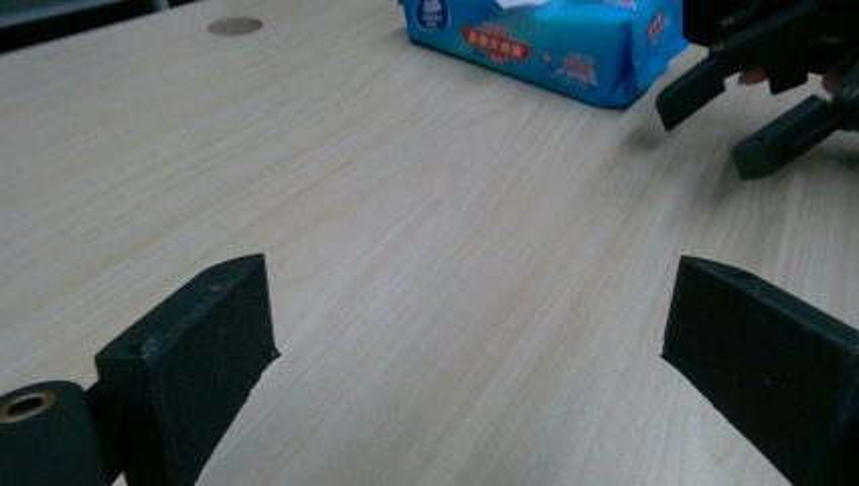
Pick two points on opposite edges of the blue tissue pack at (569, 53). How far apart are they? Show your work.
Real size ~ 18.2 cm
Edge pixels: (448, 53), (677, 53)
Size in pixels = 677 - 448 = 229 px
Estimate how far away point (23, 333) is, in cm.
17.7
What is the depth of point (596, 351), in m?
0.180
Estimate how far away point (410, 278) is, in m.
0.204
